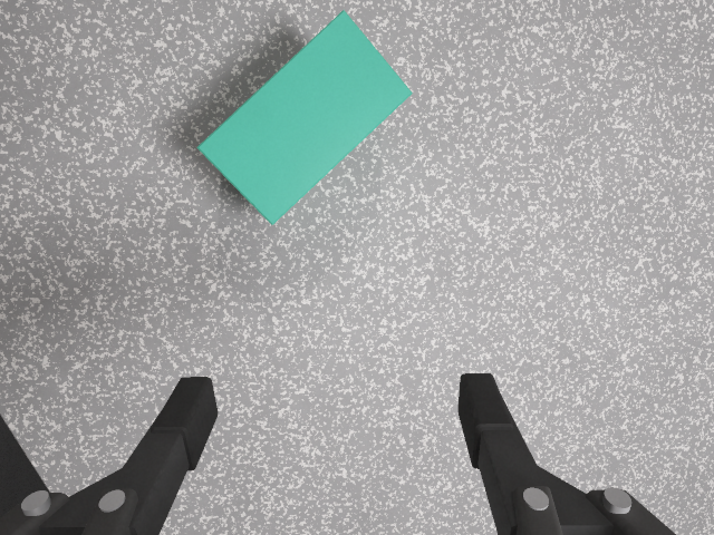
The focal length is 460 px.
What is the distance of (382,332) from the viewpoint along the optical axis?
0.331 m

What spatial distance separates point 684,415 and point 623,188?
0.197 meters

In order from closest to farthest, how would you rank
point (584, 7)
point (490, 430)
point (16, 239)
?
point (490, 430)
point (16, 239)
point (584, 7)

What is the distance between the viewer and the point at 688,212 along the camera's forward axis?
0.352 m

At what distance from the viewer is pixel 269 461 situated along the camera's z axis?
1.093 ft

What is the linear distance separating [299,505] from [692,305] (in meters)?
0.342

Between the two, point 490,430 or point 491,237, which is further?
point 491,237

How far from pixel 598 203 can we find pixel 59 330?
0.387 metres

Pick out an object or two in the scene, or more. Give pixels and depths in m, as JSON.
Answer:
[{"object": "block", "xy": [306, 118], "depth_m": 0.226}]

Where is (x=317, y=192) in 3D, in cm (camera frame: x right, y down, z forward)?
(-2.7, -5.1, 31.1)

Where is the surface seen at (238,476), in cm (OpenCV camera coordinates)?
(-8.6, 15.1, 33.1)

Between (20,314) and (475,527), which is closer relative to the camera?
(20,314)

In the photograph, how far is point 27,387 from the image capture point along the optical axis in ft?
0.993

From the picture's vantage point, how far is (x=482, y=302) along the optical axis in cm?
33.9

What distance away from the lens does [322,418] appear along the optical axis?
33.4 centimetres

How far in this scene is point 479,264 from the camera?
335 mm

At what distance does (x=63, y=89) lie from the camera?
0.282m

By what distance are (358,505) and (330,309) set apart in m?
0.154
